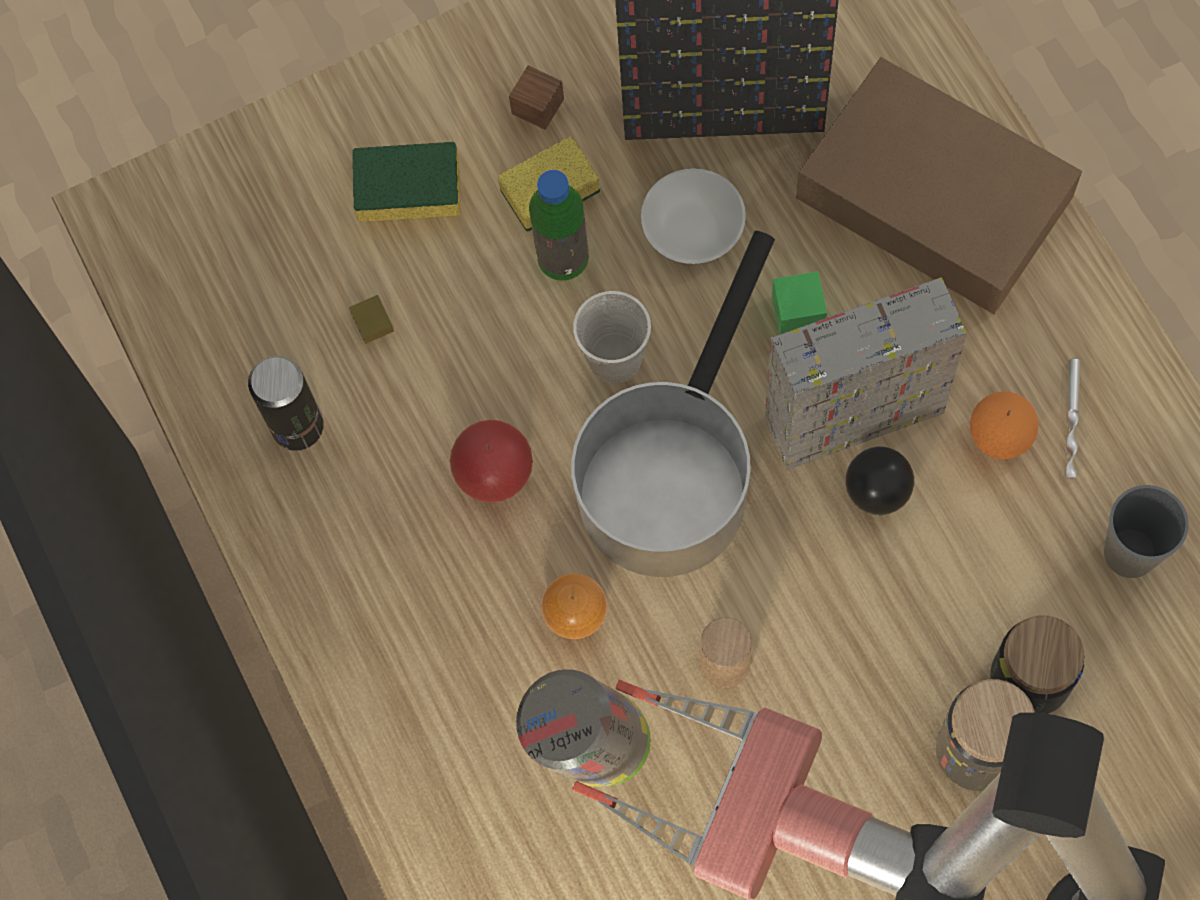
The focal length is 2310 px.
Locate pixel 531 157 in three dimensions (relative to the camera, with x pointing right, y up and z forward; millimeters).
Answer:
(-70, 300, 2374)

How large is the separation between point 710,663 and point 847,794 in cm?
18.5

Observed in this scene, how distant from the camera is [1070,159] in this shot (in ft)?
10.426

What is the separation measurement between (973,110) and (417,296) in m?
0.594

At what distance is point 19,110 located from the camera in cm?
327.1

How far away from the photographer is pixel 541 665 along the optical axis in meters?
2.230

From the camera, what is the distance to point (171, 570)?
269.3 cm

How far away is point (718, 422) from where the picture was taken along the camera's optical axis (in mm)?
2249

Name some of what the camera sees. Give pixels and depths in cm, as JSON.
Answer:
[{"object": "pot", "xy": [669, 458], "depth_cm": 229.0}, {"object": "sponge", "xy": [529, 170], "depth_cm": 236.7}]

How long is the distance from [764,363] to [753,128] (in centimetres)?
25.6

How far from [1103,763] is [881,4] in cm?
83.4

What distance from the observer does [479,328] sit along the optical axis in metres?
2.349

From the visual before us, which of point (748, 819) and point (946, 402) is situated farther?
point (946, 402)

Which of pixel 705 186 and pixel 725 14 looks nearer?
pixel 725 14

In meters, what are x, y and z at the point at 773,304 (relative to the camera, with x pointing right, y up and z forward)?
(0.176, 0.147, 2.343)

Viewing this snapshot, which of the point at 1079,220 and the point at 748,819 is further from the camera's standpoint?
the point at 1079,220

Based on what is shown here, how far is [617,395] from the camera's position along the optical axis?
2217mm

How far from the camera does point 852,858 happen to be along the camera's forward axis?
1806 mm
